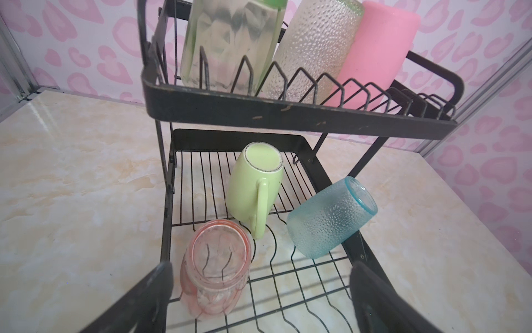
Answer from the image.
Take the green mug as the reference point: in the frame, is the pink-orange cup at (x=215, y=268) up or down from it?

down

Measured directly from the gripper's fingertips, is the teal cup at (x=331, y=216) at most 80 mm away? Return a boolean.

false

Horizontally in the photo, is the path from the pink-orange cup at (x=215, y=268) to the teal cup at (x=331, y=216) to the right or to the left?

right

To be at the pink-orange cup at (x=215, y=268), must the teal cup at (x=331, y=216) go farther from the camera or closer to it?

closer

